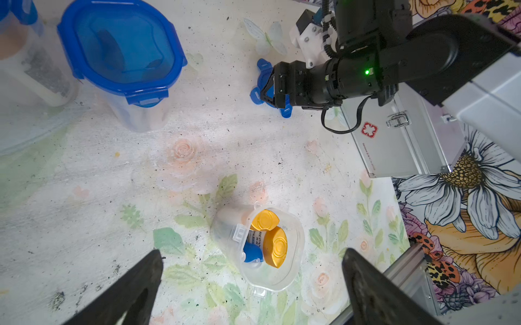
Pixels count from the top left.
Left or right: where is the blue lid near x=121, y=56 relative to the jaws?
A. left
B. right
A
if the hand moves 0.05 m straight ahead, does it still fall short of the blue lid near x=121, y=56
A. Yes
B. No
A
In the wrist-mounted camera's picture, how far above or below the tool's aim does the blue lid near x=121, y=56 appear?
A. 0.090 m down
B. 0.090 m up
B
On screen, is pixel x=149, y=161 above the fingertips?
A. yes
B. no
A
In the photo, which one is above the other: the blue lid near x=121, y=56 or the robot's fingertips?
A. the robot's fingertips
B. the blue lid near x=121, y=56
B
